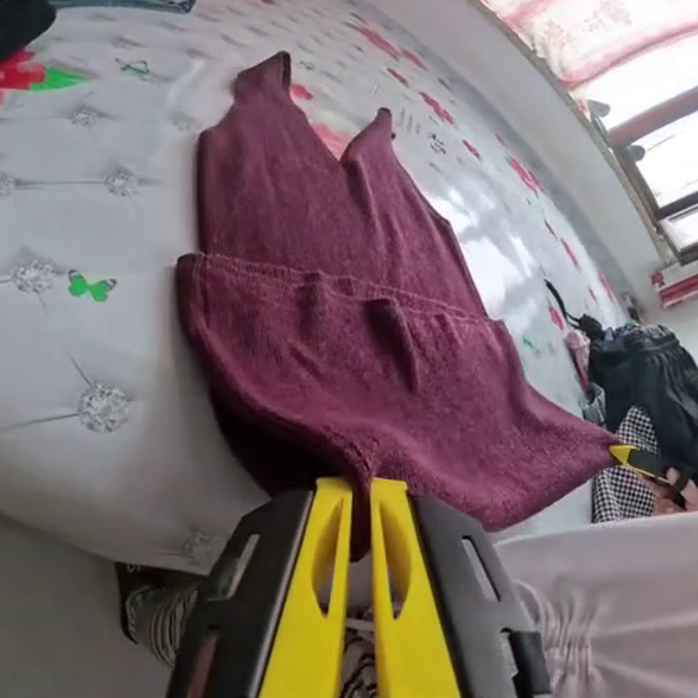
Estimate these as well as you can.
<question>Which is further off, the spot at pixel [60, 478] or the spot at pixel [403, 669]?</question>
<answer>the spot at pixel [60, 478]</answer>
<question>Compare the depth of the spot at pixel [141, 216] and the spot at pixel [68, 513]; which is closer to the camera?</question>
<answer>the spot at pixel [68, 513]</answer>
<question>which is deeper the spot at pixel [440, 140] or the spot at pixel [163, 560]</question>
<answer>the spot at pixel [440, 140]</answer>
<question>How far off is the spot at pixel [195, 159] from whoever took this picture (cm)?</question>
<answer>~36.1 cm</answer>
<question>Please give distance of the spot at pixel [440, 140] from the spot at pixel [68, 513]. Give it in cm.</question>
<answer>~99.7 cm</answer>
